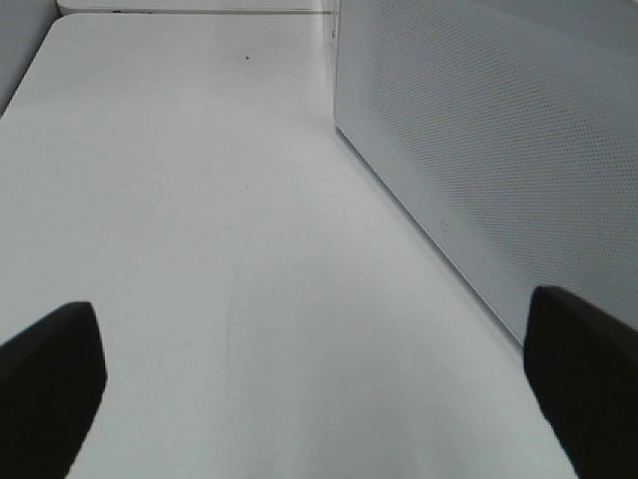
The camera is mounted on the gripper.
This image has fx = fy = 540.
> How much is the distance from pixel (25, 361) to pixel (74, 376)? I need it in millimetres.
17 mm
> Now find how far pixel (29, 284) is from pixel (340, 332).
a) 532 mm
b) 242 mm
b
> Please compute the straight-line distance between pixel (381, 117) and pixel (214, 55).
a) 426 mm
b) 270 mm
b
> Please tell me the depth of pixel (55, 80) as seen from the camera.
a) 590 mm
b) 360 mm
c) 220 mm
a
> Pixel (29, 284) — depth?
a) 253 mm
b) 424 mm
b
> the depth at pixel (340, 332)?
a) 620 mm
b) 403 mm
b
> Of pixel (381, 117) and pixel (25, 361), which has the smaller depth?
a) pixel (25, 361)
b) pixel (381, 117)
a
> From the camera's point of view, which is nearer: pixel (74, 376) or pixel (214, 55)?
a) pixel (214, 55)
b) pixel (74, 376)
b
